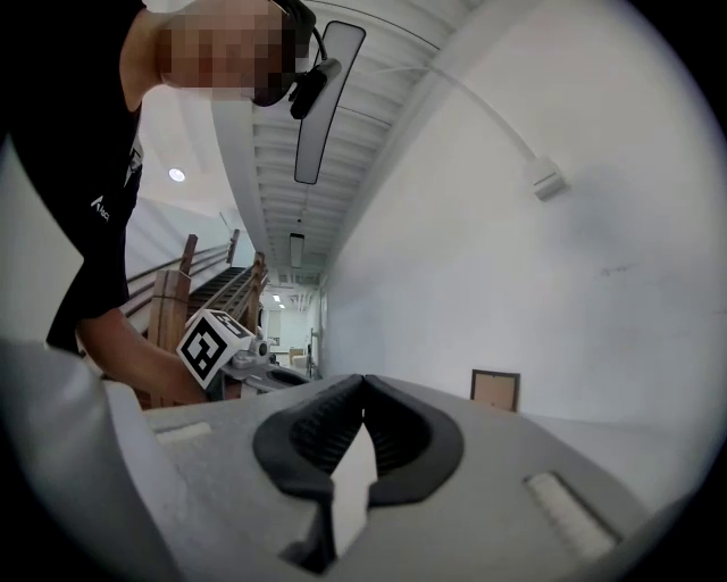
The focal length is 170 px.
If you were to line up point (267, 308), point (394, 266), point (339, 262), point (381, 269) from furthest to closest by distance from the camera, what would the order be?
point (267, 308) → point (339, 262) → point (381, 269) → point (394, 266)

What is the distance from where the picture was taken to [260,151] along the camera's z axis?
128.8cm

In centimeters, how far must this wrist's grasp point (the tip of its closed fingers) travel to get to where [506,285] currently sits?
53.3

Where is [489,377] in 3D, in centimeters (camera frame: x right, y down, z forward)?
(38.3, 27.1, 41.9)

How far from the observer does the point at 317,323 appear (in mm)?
4205

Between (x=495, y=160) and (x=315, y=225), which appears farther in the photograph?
(x=315, y=225)

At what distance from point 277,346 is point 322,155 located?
4679mm

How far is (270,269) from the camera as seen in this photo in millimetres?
3996

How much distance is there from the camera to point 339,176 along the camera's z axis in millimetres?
1722

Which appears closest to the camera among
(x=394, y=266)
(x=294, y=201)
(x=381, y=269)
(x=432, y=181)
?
(x=432, y=181)

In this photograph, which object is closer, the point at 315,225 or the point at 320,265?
the point at 315,225

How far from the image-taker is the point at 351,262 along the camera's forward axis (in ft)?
6.373

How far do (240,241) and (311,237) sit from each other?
11.827ft

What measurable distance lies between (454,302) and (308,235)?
284.4 centimetres

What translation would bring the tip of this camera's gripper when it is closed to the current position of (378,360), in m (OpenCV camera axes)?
(0.116, 0.453, 1.045)

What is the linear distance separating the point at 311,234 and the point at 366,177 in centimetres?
156.2

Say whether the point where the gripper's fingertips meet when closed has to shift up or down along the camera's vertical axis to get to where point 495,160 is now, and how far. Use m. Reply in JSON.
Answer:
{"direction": "up", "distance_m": 0.494}

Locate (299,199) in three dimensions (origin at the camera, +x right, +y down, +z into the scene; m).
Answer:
(-0.847, -1.189, 2.041)

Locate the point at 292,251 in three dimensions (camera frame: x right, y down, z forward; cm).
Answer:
(-118.7, -62.8, 271.7)

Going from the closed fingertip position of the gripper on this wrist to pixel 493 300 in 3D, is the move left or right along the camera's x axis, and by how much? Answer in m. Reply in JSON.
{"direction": "right", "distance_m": 0.410}

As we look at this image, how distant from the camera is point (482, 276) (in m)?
0.499

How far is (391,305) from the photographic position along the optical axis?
1.057 metres

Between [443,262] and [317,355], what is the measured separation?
415.2cm

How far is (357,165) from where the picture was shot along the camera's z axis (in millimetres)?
1582

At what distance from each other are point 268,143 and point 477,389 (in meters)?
2.276

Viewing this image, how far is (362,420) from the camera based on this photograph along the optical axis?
0.092 meters

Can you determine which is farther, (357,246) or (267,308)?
(267,308)
